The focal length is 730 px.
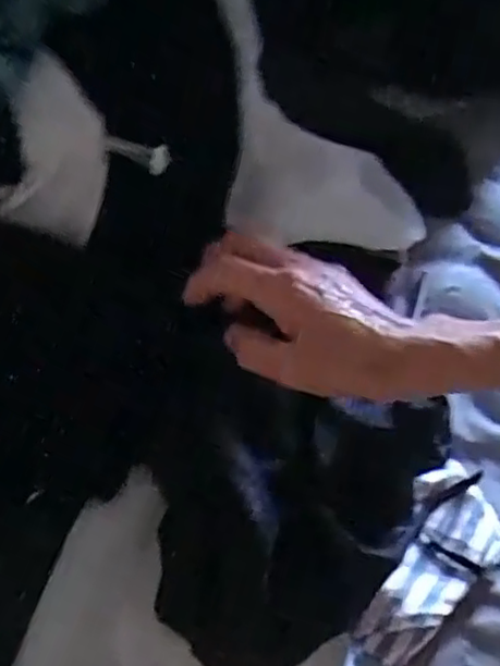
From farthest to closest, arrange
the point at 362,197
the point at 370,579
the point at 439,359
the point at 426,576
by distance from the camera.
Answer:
the point at 362,197 > the point at 426,576 > the point at 370,579 > the point at 439,359

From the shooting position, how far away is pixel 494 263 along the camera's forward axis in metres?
0.753

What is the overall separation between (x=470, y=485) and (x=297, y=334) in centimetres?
26.4

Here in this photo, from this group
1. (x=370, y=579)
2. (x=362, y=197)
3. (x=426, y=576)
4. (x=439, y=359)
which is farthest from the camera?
(x=362, y=197)

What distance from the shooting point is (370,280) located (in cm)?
58.9

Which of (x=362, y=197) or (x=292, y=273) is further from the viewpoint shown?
(x=362, y=197)

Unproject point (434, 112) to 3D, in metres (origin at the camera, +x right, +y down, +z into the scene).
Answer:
(0.220, -0.263, 0.852)

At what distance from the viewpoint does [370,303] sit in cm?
40.6

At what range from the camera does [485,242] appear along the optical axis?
0.774 metres

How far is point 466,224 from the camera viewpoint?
784mm

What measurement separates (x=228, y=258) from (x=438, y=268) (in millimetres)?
393

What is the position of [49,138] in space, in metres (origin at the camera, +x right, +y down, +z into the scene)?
(-0.153, -0.150, 0.565)

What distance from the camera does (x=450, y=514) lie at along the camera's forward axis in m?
0.569

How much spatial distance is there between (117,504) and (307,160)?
0.360 metres

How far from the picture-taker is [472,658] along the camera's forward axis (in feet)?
1.778

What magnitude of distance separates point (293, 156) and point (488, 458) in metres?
0.324

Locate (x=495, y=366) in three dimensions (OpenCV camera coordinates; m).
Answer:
(0.127, 0.017, 0.374)

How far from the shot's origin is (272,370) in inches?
16.03

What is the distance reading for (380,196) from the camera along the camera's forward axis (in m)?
0.705

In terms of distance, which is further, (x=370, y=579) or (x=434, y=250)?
(x=434, y=250)

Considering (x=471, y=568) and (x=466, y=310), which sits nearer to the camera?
(x=471, y=568)

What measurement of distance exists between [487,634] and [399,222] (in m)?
0.368

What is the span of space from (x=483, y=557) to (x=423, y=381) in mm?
236
